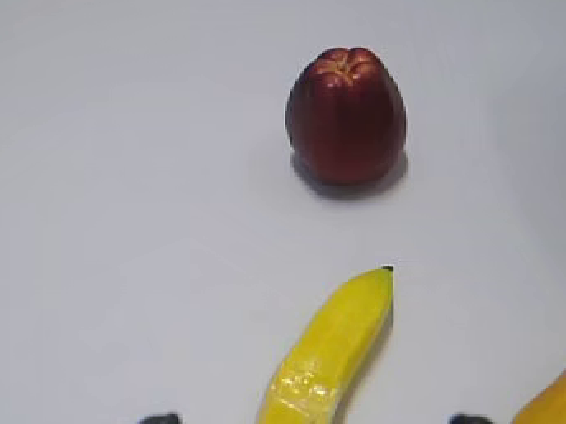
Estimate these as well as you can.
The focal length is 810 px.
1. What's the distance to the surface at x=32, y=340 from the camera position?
42.5 cm
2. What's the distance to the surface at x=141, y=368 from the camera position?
41.0 cm
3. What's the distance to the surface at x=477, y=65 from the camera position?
59.8 cm
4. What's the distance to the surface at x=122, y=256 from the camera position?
46.7 cm
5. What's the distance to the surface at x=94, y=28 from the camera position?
64.1 cm
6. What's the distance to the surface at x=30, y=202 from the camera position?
50.1 cm
